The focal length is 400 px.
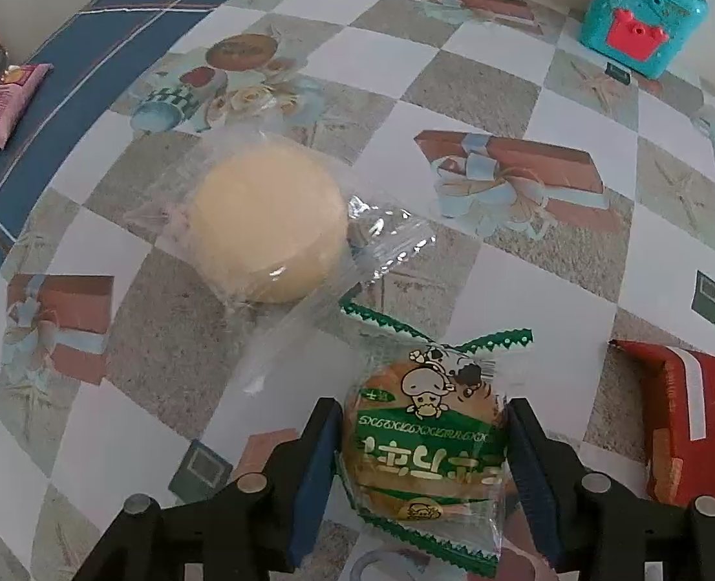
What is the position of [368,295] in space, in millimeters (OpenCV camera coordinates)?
(4, 2, 152)

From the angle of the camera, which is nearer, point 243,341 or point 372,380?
point 372,380

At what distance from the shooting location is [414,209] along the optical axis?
0.544 feet

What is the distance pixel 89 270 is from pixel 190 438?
0.100 m

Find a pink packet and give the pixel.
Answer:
(8, 104)

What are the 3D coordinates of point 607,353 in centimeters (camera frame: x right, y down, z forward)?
(10.1, 2.6, 13.8)

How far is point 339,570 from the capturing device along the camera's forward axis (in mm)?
115

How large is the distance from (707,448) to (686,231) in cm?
12.0

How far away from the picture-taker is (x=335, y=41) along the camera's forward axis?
216mm

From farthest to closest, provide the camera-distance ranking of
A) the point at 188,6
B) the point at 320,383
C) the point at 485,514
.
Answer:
the point at 188,6 → the point at 320,383 → the point at 485,514

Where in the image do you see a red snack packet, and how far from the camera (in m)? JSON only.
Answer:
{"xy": [692, 424], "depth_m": 0.101}

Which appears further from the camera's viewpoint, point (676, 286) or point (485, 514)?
point (676, 286)

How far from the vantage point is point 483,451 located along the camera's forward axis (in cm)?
9.7

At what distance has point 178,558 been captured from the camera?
6.5 centimetres

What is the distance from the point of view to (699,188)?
0.552 feet

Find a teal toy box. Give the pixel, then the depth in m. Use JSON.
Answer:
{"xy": [644, 13], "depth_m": 0.163}

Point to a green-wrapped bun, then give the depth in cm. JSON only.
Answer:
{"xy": [424, 444], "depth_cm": 10.0}

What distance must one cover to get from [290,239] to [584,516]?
4.11 inches

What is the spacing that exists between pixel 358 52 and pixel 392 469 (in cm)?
22.2

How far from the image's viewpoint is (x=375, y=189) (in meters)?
0.170

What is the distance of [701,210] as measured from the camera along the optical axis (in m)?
0.162
